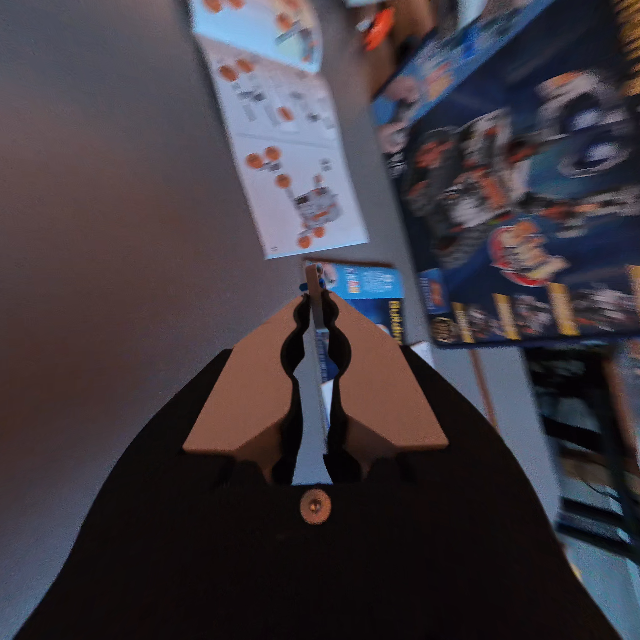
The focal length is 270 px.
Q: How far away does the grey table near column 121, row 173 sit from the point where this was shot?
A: About 0.170 meters from the camera.
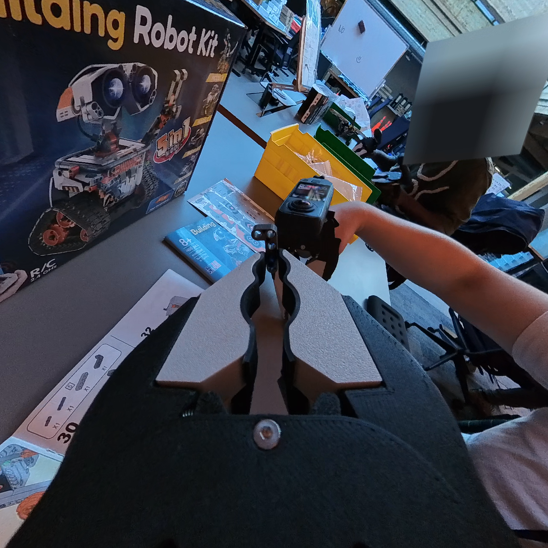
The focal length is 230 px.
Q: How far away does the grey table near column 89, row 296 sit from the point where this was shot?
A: About 0.226 meters from the camera.
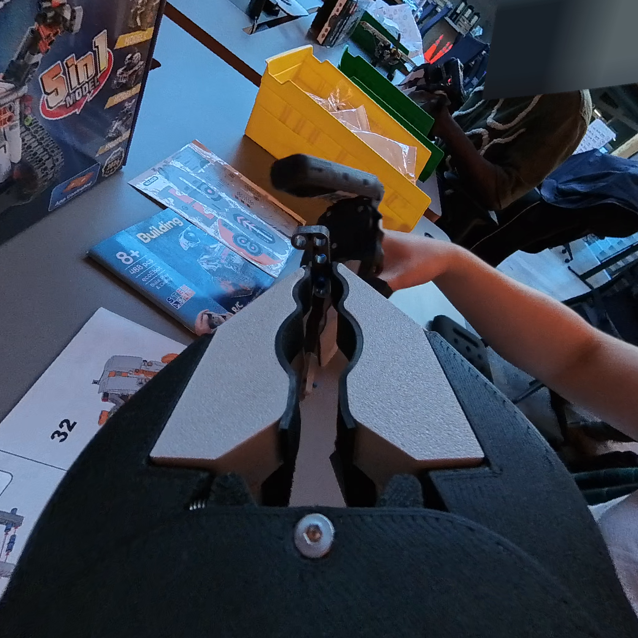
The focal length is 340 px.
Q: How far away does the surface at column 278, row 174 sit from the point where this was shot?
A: About 0.275 meters from the camera.
